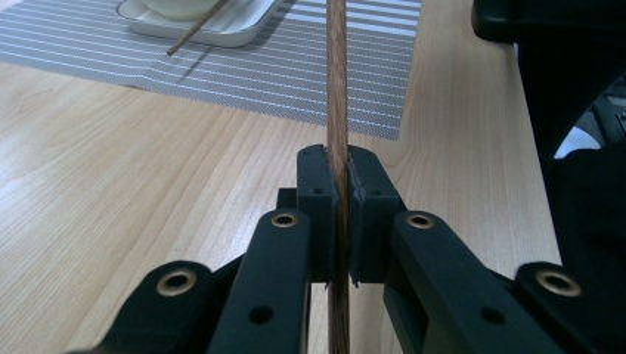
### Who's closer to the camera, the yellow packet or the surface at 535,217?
No yellow packet in view

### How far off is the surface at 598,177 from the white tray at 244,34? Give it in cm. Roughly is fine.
About 31 cm

